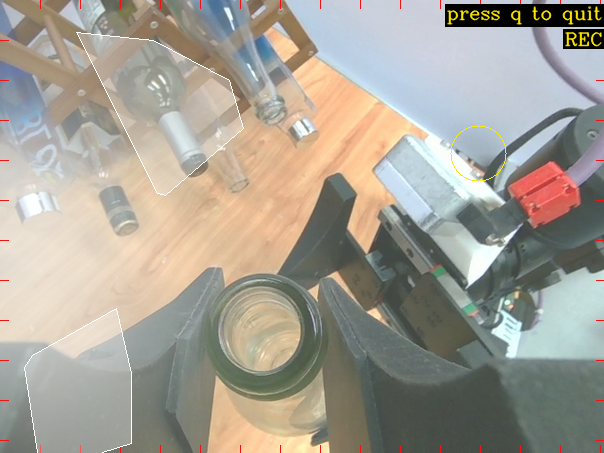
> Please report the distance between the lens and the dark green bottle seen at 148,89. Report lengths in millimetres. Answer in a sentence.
The estimated depth of the dark green bottle seen at 148,89 from the camera is 425 millimeters.
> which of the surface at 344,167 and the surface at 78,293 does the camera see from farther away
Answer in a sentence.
Comparing the surface at 78,293 and the surface at 344,167, the more distant object is the surface at 344,167.
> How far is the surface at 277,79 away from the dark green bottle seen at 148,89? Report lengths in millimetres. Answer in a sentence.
The Euclidean distance from the surface at 277,79 to the dark green bottle seen at 148,89 measures 154 millimeters.
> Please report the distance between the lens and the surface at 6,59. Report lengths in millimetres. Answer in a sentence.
In camera coordinates, the surface at 6,59 has a depth of 342 millimeters.
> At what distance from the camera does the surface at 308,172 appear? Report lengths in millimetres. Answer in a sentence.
The z-distance from the camera to the surface at 308,172 is 667 millimeters.
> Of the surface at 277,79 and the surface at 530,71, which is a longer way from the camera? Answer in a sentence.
Of the surface at 277,79 and the surface at 530,71, the more distant from the viewpoint is the surface at 530,71.
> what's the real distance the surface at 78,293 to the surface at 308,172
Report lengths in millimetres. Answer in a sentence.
The Euclidean distance from the surface at 78,293 to the surface at 308,172 measures 381 millimeters.
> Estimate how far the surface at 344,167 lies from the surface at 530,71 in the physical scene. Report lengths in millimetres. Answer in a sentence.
The direct distance between the surface at 530,71 and the surface at 344,167 works out to 366 millimeters.
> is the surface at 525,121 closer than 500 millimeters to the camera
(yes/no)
no
